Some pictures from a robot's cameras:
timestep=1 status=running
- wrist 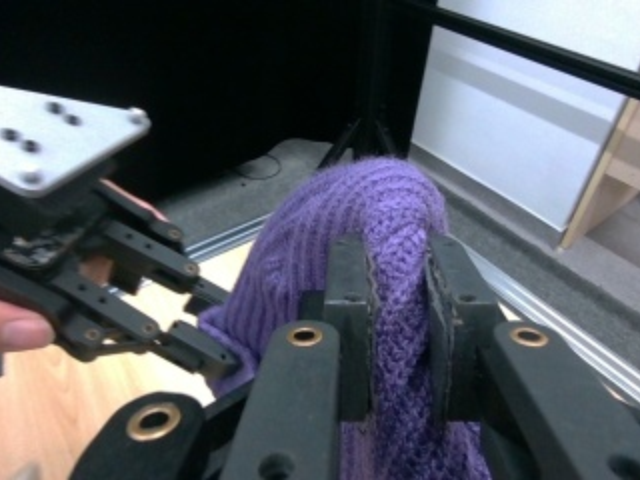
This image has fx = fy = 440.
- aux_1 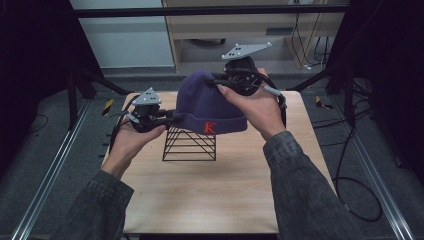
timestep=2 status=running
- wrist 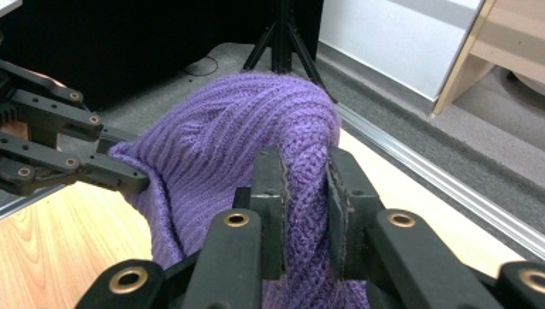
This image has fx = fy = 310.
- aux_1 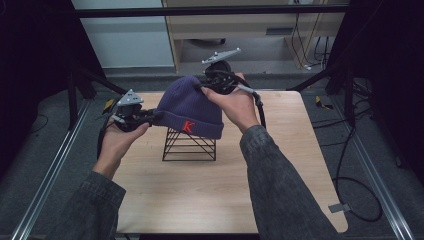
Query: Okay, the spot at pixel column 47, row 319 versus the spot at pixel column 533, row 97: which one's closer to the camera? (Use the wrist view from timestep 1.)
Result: The spot at pixel column 47, row 319 is in front.
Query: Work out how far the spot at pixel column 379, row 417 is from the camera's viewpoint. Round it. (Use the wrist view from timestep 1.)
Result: Around 9 cm.
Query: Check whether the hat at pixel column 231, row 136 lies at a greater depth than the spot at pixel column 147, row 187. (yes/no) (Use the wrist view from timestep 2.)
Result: no
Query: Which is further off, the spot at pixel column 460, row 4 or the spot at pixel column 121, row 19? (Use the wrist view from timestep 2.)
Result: The spot at pixel column 121, row 19 is farther.
